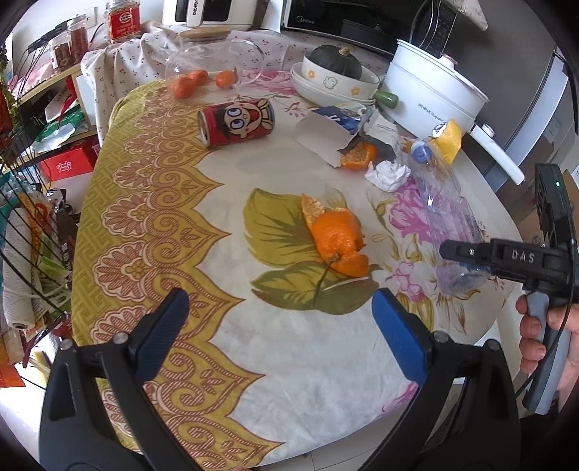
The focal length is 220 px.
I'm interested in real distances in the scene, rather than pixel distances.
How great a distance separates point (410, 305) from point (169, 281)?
0.22m

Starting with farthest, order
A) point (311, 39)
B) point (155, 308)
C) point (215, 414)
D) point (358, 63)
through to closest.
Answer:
point (311, 39) → point (358, 63) → point (155, 308) → point (215, 414)

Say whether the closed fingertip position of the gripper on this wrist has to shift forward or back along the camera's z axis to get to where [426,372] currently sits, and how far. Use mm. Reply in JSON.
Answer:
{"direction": "back", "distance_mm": 78}

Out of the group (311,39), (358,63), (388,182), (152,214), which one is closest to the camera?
(152,214)

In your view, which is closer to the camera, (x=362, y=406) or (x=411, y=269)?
(x=362, y=406)

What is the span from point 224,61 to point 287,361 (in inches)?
16.89

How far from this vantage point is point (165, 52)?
0.32m

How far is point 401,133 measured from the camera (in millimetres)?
366

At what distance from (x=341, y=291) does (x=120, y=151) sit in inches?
12.14

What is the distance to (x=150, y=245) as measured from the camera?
6.76 inches

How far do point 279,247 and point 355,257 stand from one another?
6.5cm

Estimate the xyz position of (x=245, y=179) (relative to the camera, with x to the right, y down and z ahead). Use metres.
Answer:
(-0.036, -0.052, 0.230)

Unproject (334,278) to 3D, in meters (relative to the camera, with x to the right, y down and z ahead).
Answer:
(0.047, 0.043, 0.184)

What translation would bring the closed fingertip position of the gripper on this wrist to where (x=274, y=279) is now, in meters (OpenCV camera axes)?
(-0.004, 0.006, 0.046)

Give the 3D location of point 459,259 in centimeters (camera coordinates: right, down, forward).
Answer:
(16.0, 2.8, 15.0)

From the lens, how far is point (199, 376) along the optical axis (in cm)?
12.5

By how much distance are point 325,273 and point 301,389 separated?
0.310 feet

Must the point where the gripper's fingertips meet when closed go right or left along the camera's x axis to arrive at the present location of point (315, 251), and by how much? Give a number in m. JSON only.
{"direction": "right", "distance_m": 0.032}

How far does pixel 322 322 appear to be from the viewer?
6.38 inches

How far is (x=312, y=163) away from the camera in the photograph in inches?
10.34

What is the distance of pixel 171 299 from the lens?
9.1 cm

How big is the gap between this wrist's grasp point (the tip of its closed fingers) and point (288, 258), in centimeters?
5.9

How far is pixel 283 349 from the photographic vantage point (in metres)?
0.15

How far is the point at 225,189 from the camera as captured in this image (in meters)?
0.22

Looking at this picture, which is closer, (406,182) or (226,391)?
(226,391)

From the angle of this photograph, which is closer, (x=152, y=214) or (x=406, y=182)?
(x=152, y=214)

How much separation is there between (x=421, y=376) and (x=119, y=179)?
29.8 cm
